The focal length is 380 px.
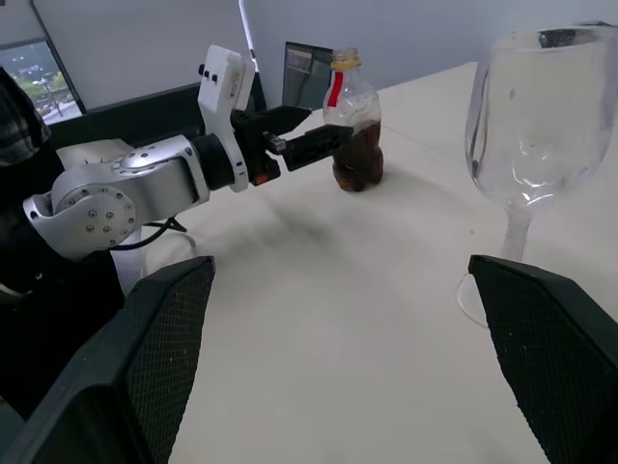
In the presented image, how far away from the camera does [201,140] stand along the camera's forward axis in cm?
31.9

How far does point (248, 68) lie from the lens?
0.30 meters

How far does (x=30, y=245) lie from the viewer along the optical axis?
0.28 meters

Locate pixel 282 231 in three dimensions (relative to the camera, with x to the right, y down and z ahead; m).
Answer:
(-0.021, -0.001, 0.417)

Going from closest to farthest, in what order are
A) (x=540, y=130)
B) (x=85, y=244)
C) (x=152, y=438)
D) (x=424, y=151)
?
(x=152, y=438) < (x=540, y=130) < (x=85, y=244) < (x=424, y=151)

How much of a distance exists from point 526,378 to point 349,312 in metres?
0.23

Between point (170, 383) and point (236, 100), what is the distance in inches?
10.49

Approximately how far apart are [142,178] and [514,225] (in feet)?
0.86

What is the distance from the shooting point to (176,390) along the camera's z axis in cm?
7.5

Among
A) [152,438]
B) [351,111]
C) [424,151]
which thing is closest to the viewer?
[152,438]

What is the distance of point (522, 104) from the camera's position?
0.18 metres

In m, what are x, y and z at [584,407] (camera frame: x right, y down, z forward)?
(0.046, 0.029, 0.062)

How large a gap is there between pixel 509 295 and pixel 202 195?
27.3cm

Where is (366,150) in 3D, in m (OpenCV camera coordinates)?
(0.071, -0.091, 0.421)

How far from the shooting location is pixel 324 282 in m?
0.34

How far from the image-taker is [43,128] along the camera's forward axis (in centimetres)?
73.3

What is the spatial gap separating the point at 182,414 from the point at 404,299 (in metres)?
0.25

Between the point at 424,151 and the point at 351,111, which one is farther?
the point at 424,151

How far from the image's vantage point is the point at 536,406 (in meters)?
0.07

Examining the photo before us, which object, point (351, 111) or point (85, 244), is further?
point (351, 111)

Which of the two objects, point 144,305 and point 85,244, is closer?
point 144,305

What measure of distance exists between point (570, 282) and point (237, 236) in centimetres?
37.4

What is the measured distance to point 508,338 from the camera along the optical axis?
0.08m
